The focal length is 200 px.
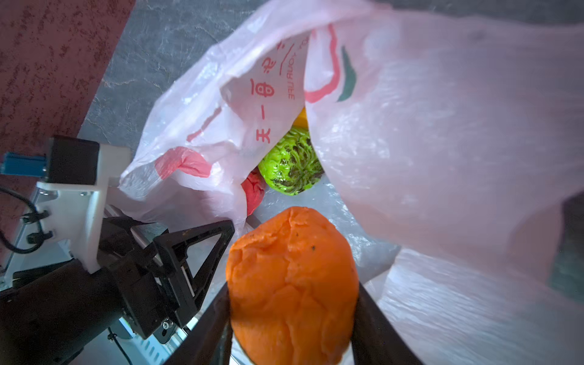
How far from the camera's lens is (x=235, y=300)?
0.081 m

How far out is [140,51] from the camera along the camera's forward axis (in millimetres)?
346

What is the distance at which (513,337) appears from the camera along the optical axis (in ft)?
0.606

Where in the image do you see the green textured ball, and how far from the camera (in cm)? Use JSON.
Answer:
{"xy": [290, 164], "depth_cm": 19.2}

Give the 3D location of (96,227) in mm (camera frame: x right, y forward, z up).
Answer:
(-137, 146, -34)

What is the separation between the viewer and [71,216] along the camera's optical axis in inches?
5.57

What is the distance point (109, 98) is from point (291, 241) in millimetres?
448

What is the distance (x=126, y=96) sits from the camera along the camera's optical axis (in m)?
0.351

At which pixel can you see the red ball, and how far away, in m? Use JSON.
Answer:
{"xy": [254, 192], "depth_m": 0.219}

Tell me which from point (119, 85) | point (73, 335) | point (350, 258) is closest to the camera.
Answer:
point (350, 258)

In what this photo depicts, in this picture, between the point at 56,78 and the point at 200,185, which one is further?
the point at 56,78

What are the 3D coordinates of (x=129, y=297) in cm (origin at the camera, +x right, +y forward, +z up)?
(-11.2, 14.4, -7.9)

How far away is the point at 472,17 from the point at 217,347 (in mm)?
327

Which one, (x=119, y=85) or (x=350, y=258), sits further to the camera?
(x=119, y=85)

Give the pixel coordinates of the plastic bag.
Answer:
(443, 126)

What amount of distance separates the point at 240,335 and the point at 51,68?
52.9 cm

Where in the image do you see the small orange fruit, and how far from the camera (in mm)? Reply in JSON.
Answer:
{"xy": [290, 252], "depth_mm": 85}

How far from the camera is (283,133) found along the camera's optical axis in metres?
0.193

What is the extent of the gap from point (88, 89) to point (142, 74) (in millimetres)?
170

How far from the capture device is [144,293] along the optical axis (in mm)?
152

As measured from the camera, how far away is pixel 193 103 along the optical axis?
124 mm
